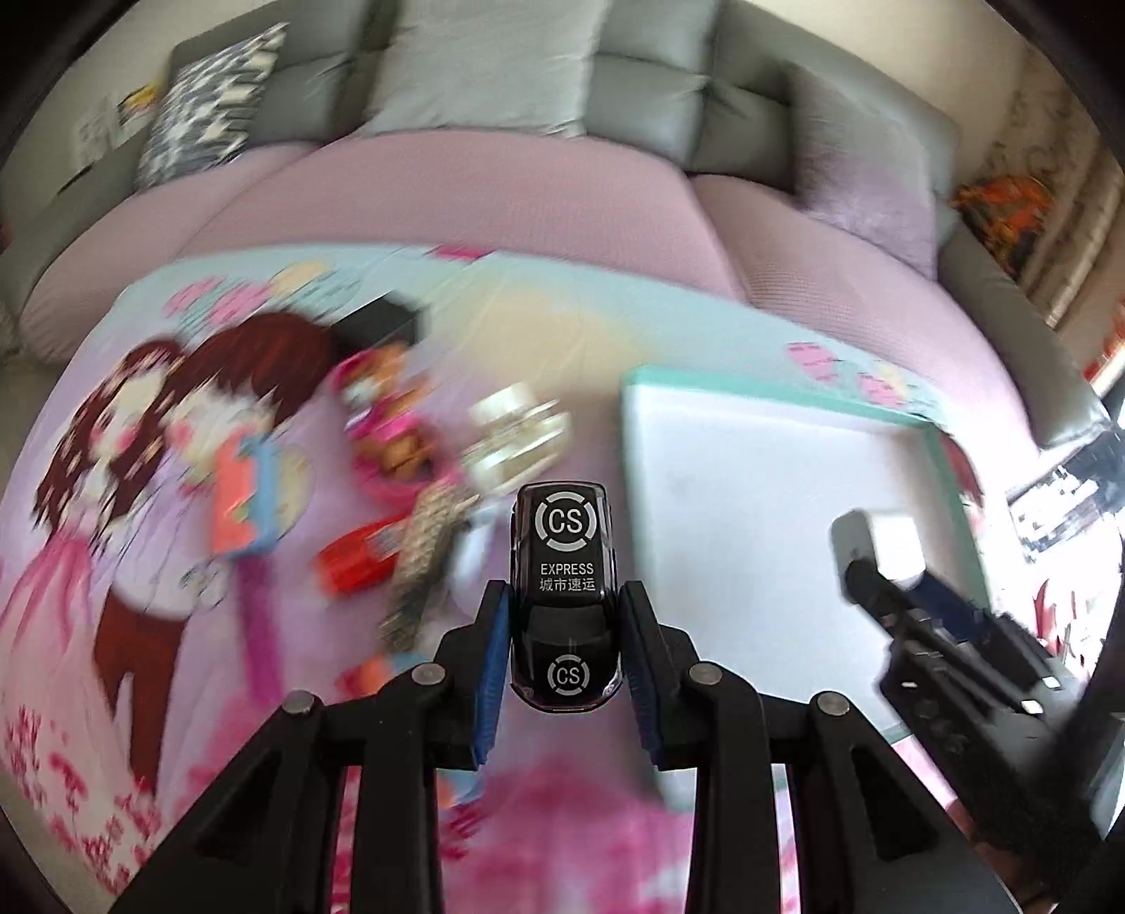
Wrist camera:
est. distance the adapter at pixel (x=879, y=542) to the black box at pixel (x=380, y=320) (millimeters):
298
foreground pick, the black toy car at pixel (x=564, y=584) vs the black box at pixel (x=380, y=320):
black toy car
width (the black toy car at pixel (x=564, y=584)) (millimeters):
27
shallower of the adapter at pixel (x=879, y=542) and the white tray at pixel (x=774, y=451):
adapter
